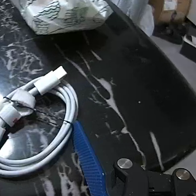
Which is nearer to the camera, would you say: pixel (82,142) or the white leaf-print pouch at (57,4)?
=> That would be pixel (82,142).
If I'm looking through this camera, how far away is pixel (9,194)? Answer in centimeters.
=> 10.4 centimeters from the camera.
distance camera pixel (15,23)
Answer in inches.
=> 7.4 inches, roughly.
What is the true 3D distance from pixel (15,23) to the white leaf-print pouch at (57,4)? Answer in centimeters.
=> My estimate is 6.7 centimeters.
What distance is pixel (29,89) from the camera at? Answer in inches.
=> The camera is 5.3 inches from pixel (29,89).
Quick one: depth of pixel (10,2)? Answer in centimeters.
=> That's 20.8 centimeters.
